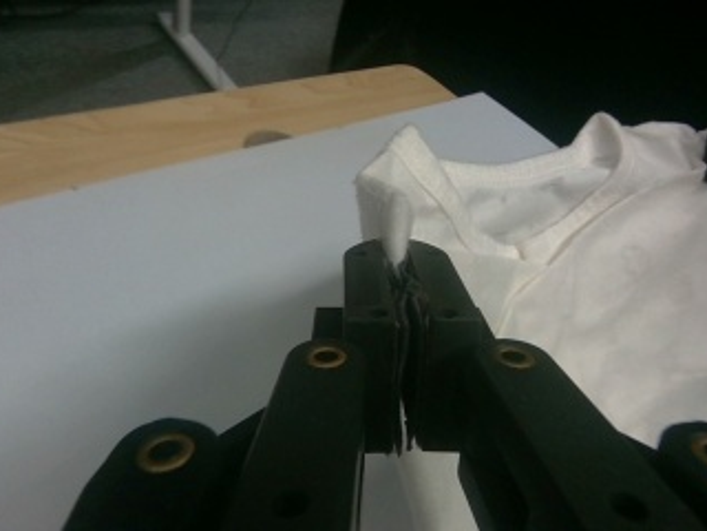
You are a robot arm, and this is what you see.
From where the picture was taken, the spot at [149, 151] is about 334 millimeters away.
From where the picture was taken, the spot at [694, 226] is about 201 millimeters away.
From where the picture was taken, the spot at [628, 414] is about 202 millimeters away.
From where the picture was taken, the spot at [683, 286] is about 199 millimeters away.
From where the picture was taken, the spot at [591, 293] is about 182 millimeters away.
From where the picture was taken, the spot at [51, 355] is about 203 millimeters away.
